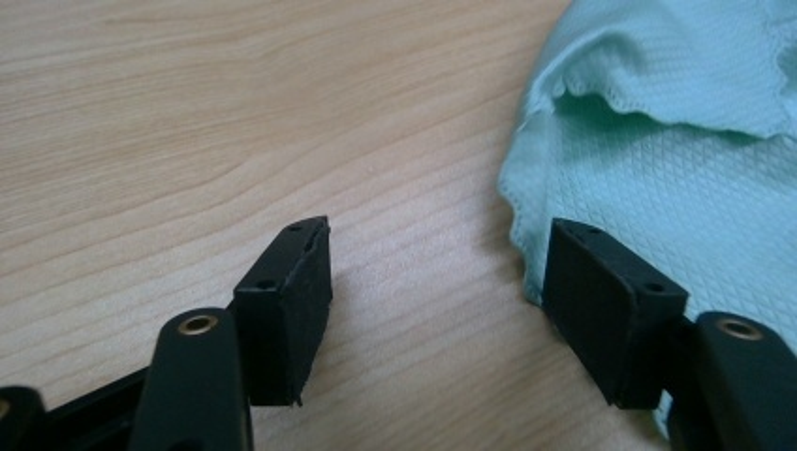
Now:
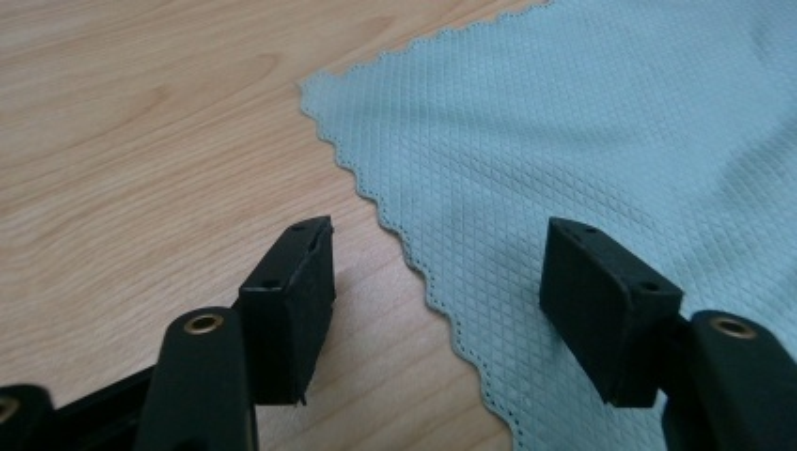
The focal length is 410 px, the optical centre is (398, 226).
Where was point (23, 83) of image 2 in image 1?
out of view
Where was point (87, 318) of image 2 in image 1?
[311, 101]
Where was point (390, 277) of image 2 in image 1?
moved
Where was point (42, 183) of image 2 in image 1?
[256, 23]
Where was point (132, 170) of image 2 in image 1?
[321, 19]
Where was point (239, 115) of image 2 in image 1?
out of view
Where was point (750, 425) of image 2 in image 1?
on the gripper
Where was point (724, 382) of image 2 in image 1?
on the gripper
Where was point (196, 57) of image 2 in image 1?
out of view
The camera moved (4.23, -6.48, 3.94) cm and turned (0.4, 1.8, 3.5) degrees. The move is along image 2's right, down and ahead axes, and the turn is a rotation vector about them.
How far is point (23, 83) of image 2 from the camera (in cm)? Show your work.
Same point in image 1: out of view, so can't triangulate
Depth ~ 15.0 cm
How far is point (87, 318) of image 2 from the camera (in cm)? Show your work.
Same point in image 1: (311, 101)
Lens distortion: small
With the camera's turn undone = (311, 101) rotated by (-0.4, -1.8, -3.5) degrees = (290, 109)
Shift in y = 109 - 318 = -209 px
Pixels from centre = 109 - 226 = -117 px
Depth = (focal length * move down - pixels from centre * move ahead) / shift = (410 * (-6.48) - (-117) * 3.94) / (-209) = (-2656.8 - (-460.98)) / (-209) = -2195.82 / (-209) = 10.5 cm
